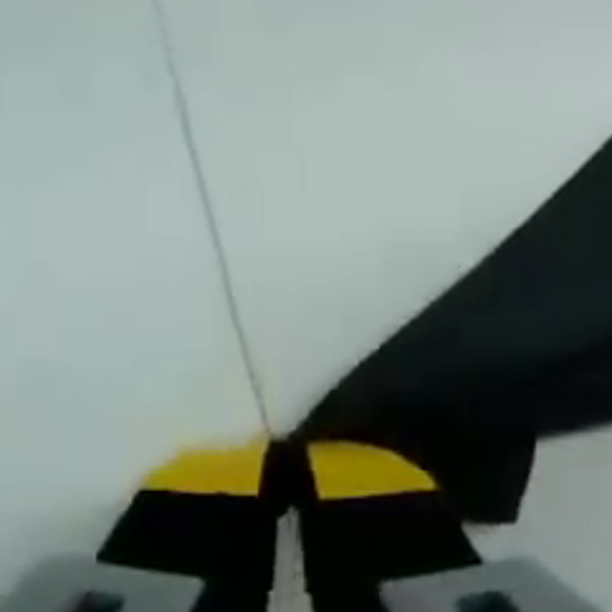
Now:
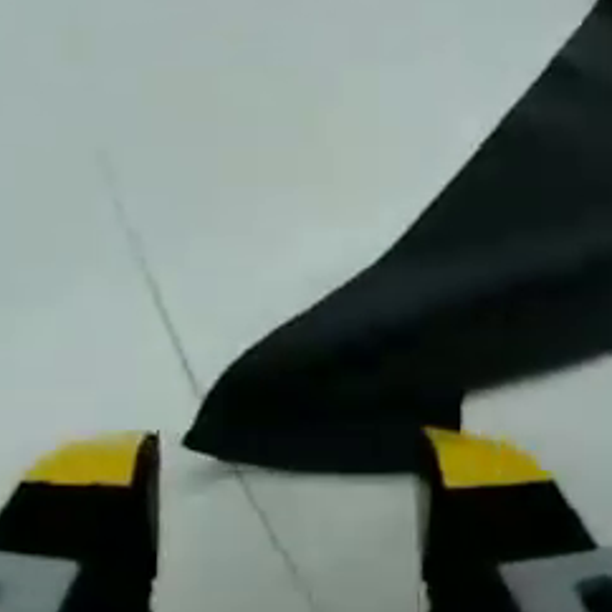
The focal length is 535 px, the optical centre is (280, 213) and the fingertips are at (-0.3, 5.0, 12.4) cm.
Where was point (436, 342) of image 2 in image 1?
[525, 370]
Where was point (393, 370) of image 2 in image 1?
[481, 395]
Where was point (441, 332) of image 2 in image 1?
[535, 361]
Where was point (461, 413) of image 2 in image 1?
[534, 454]
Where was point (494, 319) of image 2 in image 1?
[583, 354]
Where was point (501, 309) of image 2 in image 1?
[593, 344]
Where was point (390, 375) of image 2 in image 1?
[475, 404]
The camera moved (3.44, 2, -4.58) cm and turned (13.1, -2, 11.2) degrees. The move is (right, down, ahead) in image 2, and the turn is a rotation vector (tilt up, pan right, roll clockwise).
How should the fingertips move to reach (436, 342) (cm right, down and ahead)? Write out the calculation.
In image 1: (525, 370)
Lens distortion: too large to triangulate
Depth ≈ 16.6 cm
Right of the camera ≈ 5.1 cm
Down from the camera ≈ 4.2 cm
Offset = (right, down, depth) − fingertips = (5.1, 4.2, 16.6) − (-0.3, 5.0, 12.4) = (5.4, -0.8, 4.2) cm
Would closing now pinch that exact spot? no
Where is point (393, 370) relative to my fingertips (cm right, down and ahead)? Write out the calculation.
In image 1: (481, 395)
Lens distortion: too large to triangulate
Depth ≈ 16.1 cm
Right of the camera ≈ 3.6 cm
Down from the camera ≈ 4.9 cm
Offset = (right, down, depth) − fingertips = (3.6, 4.9, 16.1) − (-0.3, 5.0, 12.4) = (3.9, -0.1, 3.7) cm
Would closing now pinch that exact spot? no
